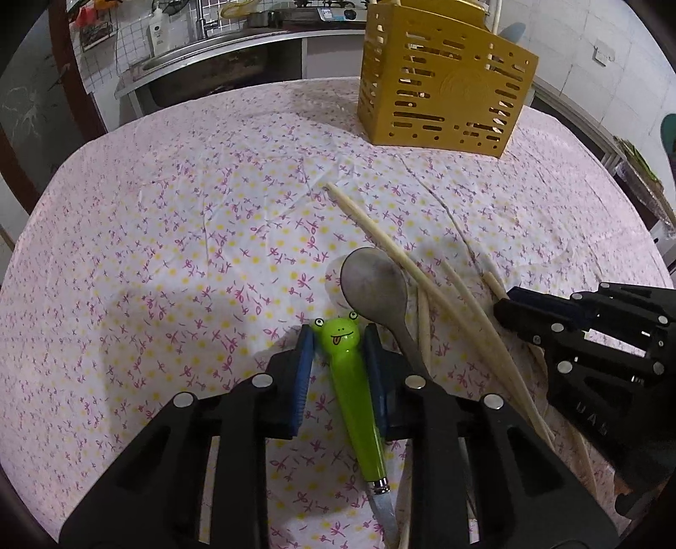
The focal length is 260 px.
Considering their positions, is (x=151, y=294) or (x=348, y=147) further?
(x=348, y=147)

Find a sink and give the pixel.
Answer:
(203, 55)

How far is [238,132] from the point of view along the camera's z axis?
210 millimetres

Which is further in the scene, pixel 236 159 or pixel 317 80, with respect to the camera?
pixel 317 80

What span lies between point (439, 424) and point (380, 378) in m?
0.027

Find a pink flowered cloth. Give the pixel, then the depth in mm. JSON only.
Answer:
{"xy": [168, 232], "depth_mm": 149}

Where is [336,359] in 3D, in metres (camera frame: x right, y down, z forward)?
(0.000, 0.039, 0.110)

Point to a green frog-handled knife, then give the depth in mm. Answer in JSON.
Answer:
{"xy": [348, 380], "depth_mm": 106}

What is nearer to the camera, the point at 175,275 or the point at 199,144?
the point at 175,275

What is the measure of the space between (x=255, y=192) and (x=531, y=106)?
140.0 centimetres

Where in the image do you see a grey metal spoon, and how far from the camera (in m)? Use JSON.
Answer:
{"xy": [375, 291], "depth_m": 0.132}

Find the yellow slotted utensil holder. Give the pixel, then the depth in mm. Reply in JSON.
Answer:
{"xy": [444, 85], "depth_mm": 160}

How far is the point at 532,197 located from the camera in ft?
0.636

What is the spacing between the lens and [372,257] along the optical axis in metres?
0.145

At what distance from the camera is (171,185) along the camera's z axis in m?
0.172

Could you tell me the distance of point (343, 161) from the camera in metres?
0.190

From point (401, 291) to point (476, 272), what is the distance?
55 mm

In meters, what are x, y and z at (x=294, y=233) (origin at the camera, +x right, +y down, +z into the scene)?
(-0.025, -0.021, 0.153)

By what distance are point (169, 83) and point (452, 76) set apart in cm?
83.0

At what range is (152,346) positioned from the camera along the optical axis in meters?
0.111

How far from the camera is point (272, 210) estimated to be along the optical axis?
0.161 m

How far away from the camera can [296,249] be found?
5.80 inches
